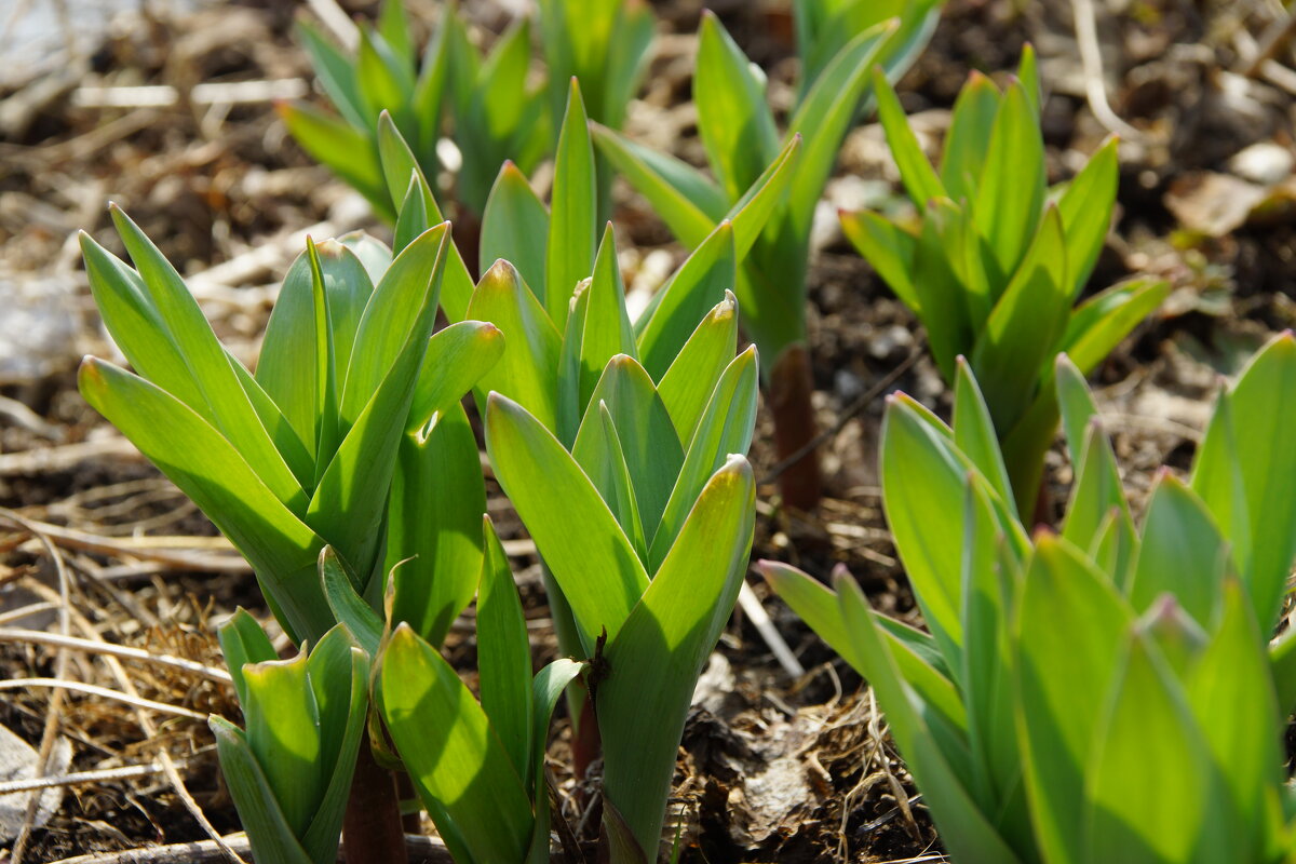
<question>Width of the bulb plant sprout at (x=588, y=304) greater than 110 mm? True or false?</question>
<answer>false</answer>
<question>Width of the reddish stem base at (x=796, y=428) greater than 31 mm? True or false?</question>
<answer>false</answer>
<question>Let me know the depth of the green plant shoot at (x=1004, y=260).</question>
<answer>about 622 mm</answer>
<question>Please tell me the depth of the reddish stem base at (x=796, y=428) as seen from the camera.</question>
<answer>about 724 mm</answer>
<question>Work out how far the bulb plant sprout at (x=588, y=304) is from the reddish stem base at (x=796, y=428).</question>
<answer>about 234 mm</answer>
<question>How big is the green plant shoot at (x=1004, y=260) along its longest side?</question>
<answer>about 150 mm</answer>
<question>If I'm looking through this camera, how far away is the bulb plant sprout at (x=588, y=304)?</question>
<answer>about 504 mm</answer>
